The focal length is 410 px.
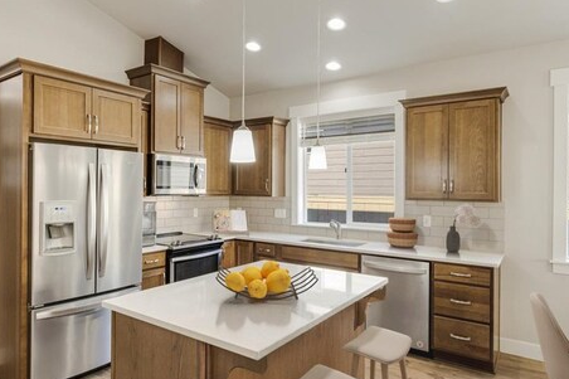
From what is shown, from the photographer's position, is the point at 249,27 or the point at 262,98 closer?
the point at 249,27

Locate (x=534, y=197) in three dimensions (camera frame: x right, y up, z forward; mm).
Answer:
(2127, -61, 3700)

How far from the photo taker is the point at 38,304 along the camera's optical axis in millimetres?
2707

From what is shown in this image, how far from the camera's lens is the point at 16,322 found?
2.68 m

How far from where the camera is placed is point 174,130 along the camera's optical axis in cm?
417

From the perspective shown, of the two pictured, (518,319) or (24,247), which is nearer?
(24,247)

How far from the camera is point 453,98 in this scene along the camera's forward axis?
12.2ft

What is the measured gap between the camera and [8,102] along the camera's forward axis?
9.15ft

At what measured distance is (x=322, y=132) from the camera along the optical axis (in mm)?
4939

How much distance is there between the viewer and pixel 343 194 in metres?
4.83

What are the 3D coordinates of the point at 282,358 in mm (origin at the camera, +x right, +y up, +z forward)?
(-16, -867, 2110)

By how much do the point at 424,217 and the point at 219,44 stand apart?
9.03ft

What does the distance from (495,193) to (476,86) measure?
1.04 meters

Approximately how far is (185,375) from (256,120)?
3.63m

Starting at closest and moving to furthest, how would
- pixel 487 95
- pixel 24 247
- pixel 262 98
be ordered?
pixel 24 247
pixel 487 95
pixel 262 98

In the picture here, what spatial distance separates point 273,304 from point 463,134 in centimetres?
262

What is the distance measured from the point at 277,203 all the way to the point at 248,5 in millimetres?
2437

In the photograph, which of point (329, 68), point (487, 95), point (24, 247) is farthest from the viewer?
point (329, 68)

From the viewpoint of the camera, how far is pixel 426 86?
417 cm

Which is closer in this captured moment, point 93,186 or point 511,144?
point 93,186

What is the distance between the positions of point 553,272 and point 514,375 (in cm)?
92

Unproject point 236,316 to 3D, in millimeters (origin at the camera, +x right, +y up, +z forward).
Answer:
(-207, -531, 1693)

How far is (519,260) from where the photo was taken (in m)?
3.76
